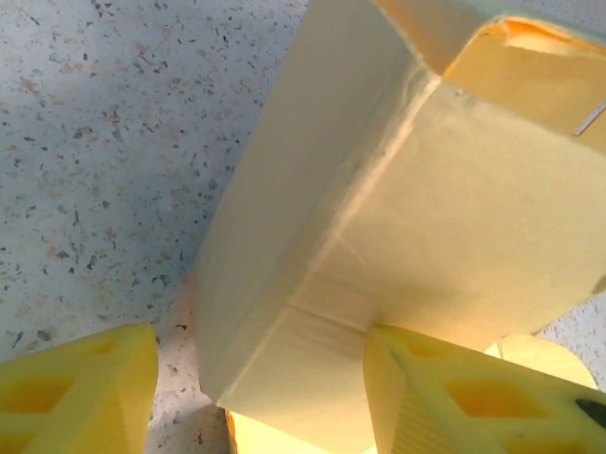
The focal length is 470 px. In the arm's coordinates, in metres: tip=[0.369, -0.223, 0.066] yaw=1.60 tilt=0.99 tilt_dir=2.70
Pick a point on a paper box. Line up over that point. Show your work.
Paper box: pixel (434, 183)
Spot straight below the gripper: (258, 349)
Offset right in the image ~ 0.004 m
Offset up in the image ~ 0.023 m
Image right, in the arm's axes = (cos(yaw), sin(yaw)) = (cos(1.60), sin(1.60)) = (-0.029, 1.000)
Image up, in the arm's axes = (-sin(yaw), cos(yaw)) = (-1.000, -0.029)
Move = offset right * image right + offset up * image up = 0.004 * (-0.029, 1.000) + 0.023 * (-1.000, -0.029) = (-0.023, 0.003) m
Goal = tip + move = (0.369, -0.223) + (-0.023, 0.003) = (0.346, -0.220) m
Distance to move = sqrt((-0.023)**2 + 0.003**2) = 0.023 m
Lined up before moving (within 0.02 m)? 0.023 >= 0.02, so no
